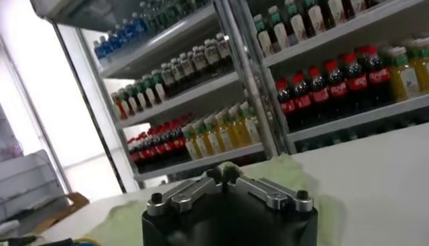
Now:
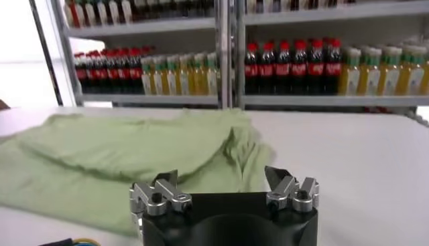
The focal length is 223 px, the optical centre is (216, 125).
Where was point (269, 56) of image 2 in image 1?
[302, 86]
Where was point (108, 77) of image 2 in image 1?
[157, 153]
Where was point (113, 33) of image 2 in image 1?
[155, 112]
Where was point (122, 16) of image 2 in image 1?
[157, 97]
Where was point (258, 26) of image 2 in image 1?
[281, 63]
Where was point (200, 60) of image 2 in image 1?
[234, 112]
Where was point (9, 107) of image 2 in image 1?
[88, 202]
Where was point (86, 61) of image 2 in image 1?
[137, 144]
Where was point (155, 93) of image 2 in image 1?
[201, 156]
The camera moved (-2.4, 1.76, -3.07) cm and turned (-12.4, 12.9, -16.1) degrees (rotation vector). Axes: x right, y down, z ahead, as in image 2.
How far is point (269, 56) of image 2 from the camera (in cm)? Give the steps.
Same point in image 1: (302, 86)
Lens distortion: small
With the camera's turn undone = (302, 86) rotated by (12.4, -12.9, 16.1) degrees = (265, 57)
Shift in x = 265 - 269 = -4 px, too small to triangulate
Depth ~ 100.6 cm
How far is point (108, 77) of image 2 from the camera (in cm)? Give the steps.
Same point in image 1: (157, 153)
Lens distortion: small
With the camera's turn undone = (157, 153) rotated by (12.4, -12.9, 16.1) degrees = (100, 79)
Shift in x = 100 - 108 = -8 px, too small to triangulate
Depth ~ 123.5 cm
